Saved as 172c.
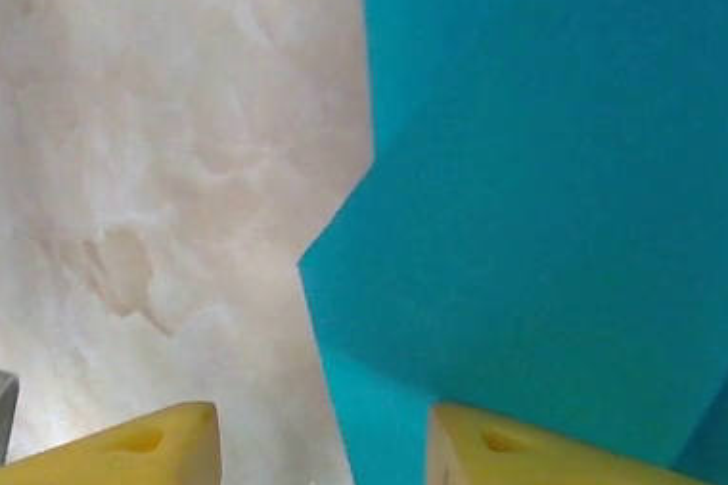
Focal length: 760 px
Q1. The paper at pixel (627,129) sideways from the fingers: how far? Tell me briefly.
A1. 2.7 cm right.

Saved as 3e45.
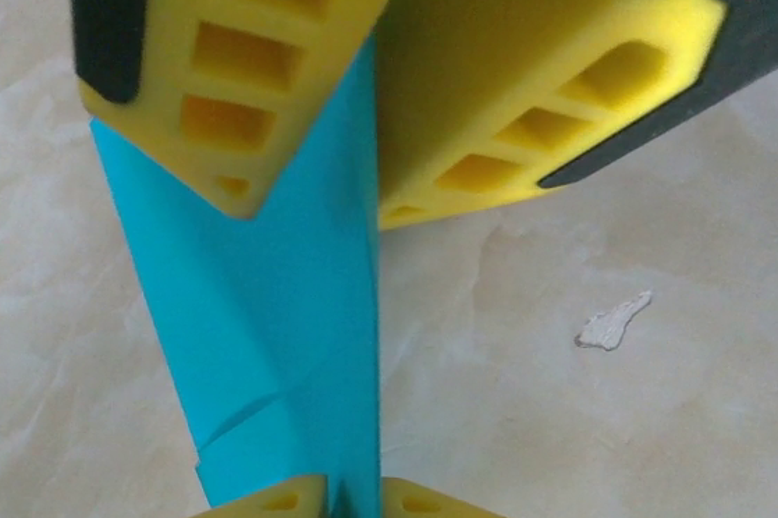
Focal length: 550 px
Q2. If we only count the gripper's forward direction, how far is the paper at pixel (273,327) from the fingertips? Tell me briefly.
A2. 3.4 cm or so.

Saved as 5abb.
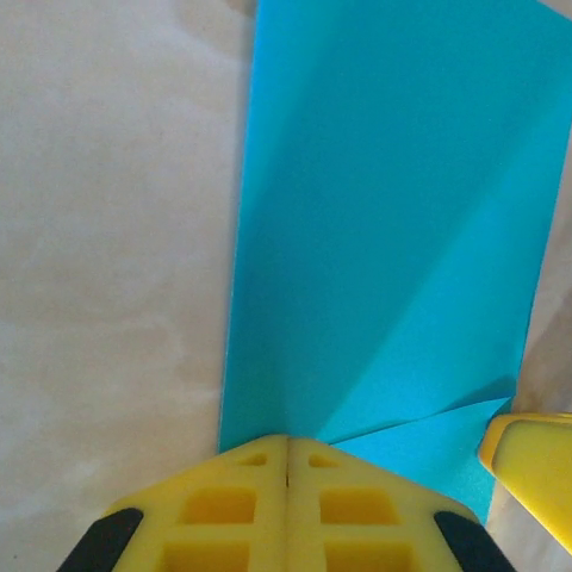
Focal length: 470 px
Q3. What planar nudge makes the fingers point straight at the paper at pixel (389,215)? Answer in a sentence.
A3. It needs 2.1 cm right and 4.3 cm up.

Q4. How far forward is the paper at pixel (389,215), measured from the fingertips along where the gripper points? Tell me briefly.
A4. 2.4 cm or so.

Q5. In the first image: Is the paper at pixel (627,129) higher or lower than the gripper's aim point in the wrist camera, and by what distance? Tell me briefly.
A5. A correction of 4.5 cm up.

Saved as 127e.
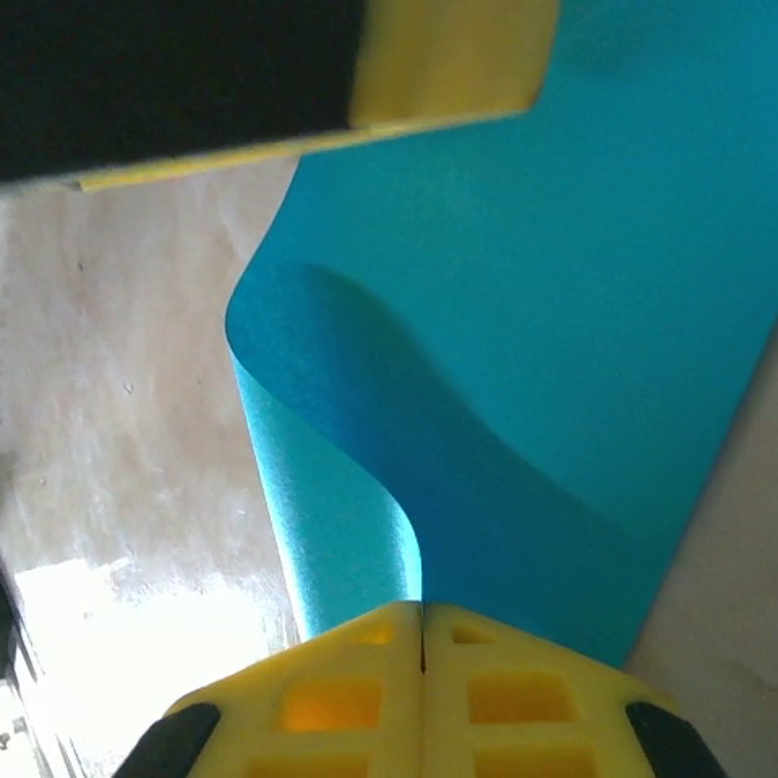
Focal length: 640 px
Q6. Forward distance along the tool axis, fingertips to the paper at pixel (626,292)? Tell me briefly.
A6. Around 1.7 cm to go.

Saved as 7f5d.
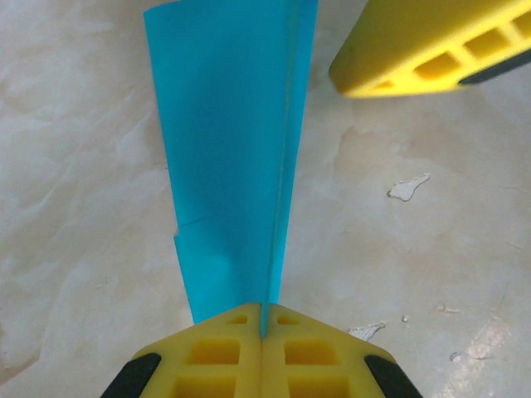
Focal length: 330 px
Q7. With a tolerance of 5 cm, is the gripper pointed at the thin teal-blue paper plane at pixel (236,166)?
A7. yes

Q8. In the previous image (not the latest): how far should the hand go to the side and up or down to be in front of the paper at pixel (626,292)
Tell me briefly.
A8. 2.9 cm right and 4.7 cm up, roughly.

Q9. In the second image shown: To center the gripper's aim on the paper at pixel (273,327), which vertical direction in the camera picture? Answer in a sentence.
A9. Head up to aim at the paper at pixel (273,327).

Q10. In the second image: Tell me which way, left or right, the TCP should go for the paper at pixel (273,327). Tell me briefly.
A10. From what I can see, left.

